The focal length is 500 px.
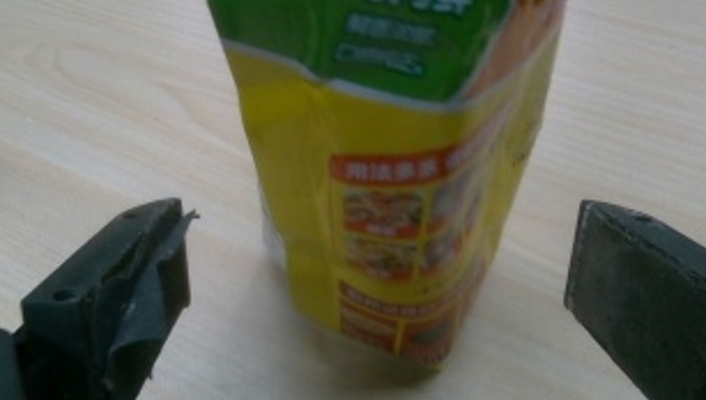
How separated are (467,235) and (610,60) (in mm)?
240

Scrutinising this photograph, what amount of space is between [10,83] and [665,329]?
287 millimetres

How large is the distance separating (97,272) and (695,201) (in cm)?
23.8

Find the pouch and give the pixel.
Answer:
(396, 145)

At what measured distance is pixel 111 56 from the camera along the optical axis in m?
0.266

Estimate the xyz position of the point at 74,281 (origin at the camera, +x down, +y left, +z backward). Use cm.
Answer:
(1.1, 3.7, -6.5)

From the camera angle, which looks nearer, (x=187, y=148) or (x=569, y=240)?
(x=569, y=240)

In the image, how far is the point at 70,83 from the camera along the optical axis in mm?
247

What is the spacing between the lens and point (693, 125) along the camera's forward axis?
0.259 m

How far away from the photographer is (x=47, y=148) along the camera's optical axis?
8.41 inches

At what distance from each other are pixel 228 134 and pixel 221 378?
0.116 meters

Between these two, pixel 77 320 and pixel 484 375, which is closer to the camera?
pixel 77 320

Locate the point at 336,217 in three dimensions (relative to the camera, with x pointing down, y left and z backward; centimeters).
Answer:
(0.4, 0.3, -10.5)

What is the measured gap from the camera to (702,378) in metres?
0.070

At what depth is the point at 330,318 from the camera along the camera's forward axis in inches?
5.91

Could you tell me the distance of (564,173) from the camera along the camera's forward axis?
22.7cm

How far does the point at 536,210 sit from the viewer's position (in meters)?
0.210

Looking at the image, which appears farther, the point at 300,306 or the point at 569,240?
the point at 569,240
